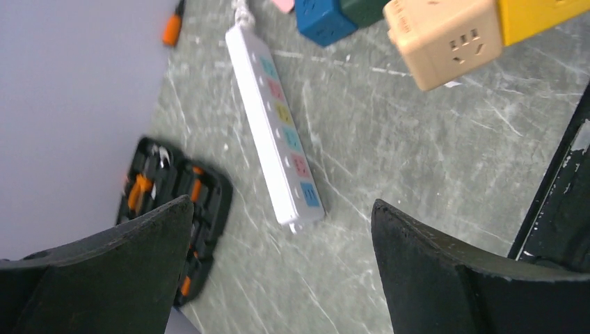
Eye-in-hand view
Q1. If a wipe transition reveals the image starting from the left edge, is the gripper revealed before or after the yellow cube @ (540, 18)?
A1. Before.

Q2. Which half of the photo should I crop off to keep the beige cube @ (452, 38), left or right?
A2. Left.

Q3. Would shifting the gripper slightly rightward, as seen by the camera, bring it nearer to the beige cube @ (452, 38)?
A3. Yes.

